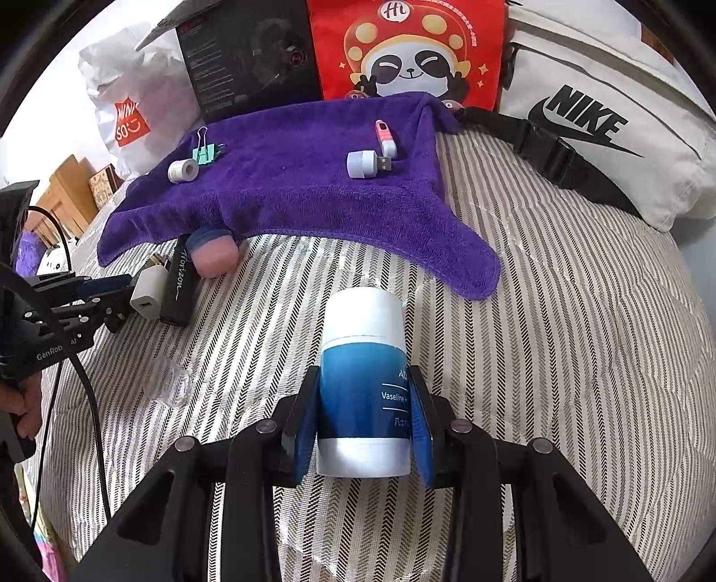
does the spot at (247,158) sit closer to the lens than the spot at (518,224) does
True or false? false
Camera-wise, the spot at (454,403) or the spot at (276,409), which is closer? the spot at (276,409)
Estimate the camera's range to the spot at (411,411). 3.7 in
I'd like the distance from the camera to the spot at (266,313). 6.0 in
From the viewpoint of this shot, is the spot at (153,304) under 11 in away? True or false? true
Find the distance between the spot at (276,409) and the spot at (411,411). 1.9 in
